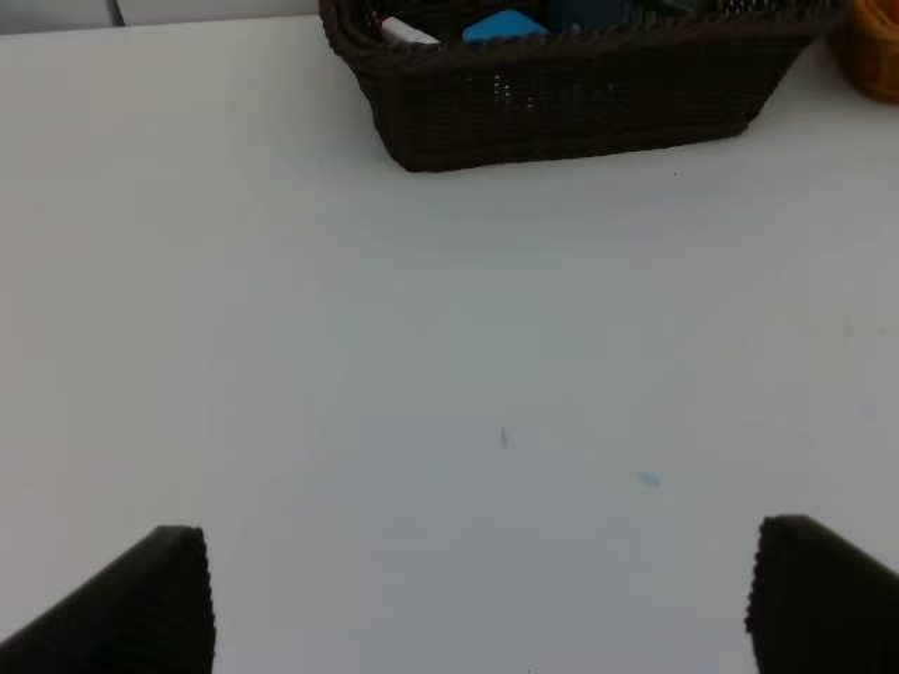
Where is the dark brown basket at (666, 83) left-right relative to the gripper fingers, and how far? Measure in m.
=> 0.115 metres to the right
How much do I need to move up or down, in my own frame, to center the gripper on the dark brown basket? Measure in m.
=> 0.021 metres up
How far forward of the tool tip is the dark brown basket, along the tool axis? Measure in m.
=> 0.392 metres
